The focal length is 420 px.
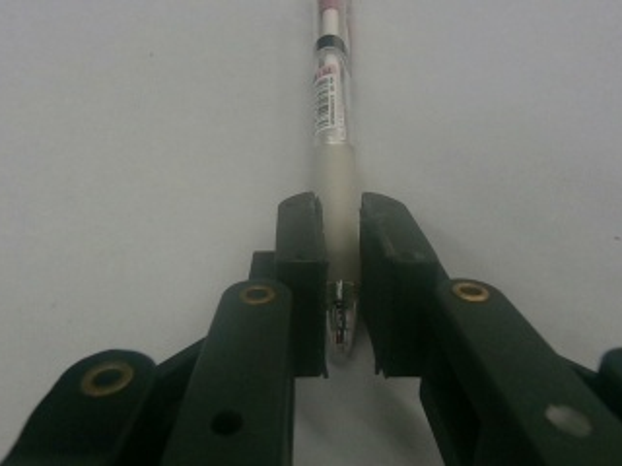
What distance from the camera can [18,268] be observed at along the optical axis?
0.377 ft

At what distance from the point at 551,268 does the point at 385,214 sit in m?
0.048

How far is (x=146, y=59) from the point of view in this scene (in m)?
0.153

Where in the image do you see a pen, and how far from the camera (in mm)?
(331, 117), 114 mm

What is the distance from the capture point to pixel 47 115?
14.3 centimetres

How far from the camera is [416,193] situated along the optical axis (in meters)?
0.118

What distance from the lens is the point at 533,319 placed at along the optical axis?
100 millimetres

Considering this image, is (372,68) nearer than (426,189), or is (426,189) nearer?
(426,189)

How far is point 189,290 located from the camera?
0.109 metres

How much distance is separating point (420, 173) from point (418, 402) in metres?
0.062

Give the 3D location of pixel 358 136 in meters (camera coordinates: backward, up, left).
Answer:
(-0.129, 0.029, -0.015)

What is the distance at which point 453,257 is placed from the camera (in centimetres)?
10.9

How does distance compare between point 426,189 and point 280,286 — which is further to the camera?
point 426,189

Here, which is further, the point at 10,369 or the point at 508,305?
the point at 10,369

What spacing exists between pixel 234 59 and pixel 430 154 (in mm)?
78

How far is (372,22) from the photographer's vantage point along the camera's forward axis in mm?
155

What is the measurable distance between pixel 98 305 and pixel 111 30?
4.52 inches

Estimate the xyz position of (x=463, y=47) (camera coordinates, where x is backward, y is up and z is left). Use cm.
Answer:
(-14.5, 6.4, -5.3)
